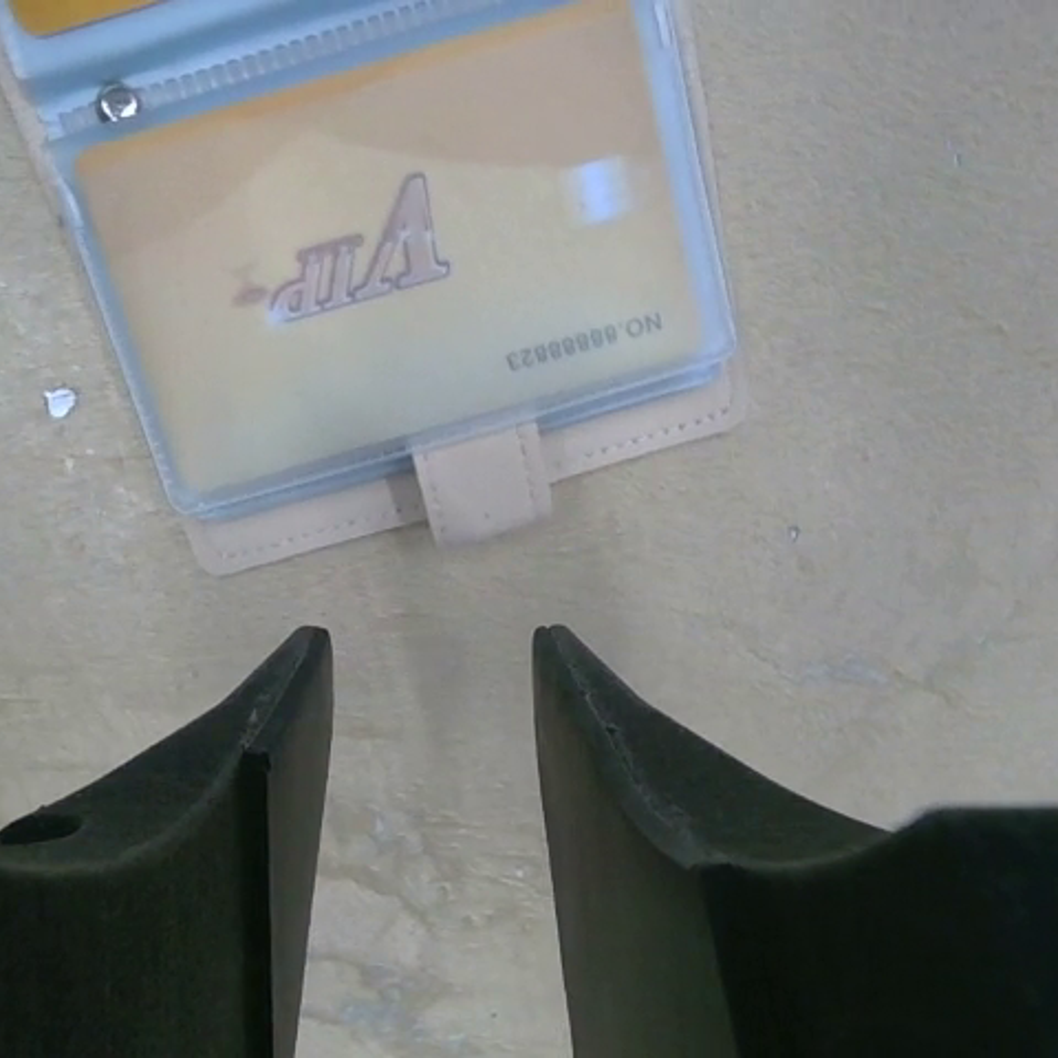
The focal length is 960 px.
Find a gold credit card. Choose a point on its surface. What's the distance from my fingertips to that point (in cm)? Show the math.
Where the fingertips would meet: pixel (430, 643), depth ≈ 15.0 cm
Gold credit card: pixel (386, 236), depth ≈ 15.9 cm
Ahead = object depth - fingertip depth = 15.9 - 15.0 = 0.9 cm
Right of the fingertips ≈ -0.7 cm
Down from the fingertips ≈ -6.6 cm
Total distance = sqrt(ahead^2 + right^2 + down^2) = sqrt(0.9^2 + (-0.7)^2 + (-6.6)^2) = 6.7 cm
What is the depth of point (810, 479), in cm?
18.3
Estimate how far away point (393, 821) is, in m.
0.208
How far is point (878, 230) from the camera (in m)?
0.165
